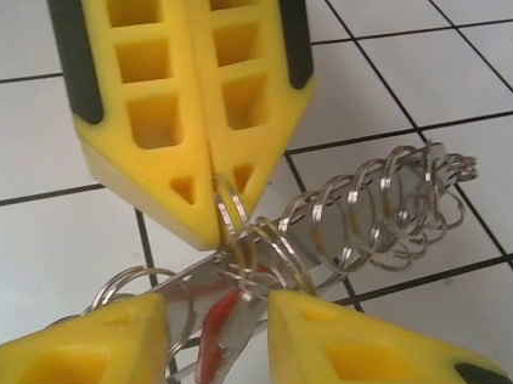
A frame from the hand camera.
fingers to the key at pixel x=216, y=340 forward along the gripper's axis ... 0.5in.
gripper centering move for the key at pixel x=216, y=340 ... 0.0in left, 0.8in down.
